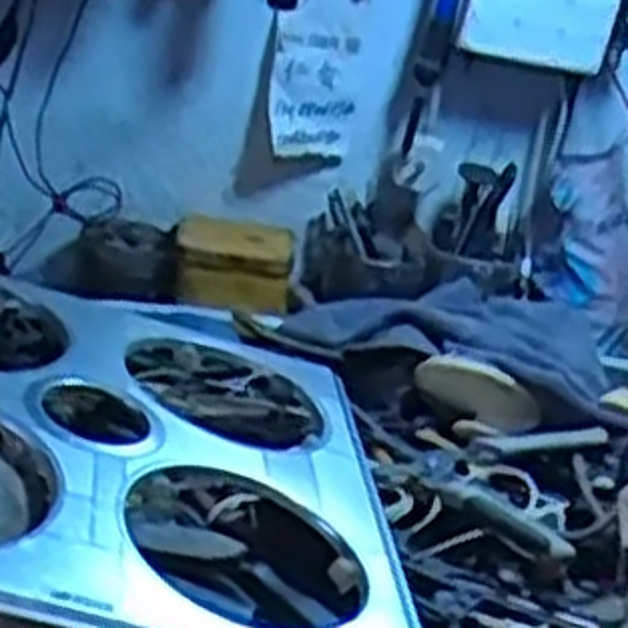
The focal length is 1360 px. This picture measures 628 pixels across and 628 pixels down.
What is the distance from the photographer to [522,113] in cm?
118.5

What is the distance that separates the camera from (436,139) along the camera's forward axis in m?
1.169

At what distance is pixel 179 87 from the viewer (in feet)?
3.722

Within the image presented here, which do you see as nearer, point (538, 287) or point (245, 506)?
point (245, 506)

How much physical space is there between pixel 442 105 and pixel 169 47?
0.763 feet

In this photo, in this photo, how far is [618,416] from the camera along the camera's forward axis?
0.970m

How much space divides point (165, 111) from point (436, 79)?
0.225m

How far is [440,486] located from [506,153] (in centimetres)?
41.9

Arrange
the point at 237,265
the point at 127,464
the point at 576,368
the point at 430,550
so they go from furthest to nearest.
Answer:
the point at 237,265 > the point at 576,368 > the point at 430,550 > the point at 127,464

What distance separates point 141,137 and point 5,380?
0.426m

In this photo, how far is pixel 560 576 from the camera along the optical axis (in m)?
0.831

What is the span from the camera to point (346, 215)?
1176mm

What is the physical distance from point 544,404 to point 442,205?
28.8cm

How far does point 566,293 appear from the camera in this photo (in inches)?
45.57

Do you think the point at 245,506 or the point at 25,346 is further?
the point at 25,346

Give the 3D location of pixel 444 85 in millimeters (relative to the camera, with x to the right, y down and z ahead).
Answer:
(107, -189, 1153)

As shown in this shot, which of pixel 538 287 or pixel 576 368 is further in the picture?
pixel 538 287

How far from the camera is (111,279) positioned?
3.721 feet

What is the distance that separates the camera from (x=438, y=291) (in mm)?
1116

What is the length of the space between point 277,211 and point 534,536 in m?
0.455

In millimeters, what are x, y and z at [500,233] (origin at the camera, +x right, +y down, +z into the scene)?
(156, -67, 1173)

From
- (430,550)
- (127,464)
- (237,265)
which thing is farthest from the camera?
(237,265)

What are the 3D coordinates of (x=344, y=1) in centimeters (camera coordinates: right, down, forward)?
(2.4, -25.8, 114.7)
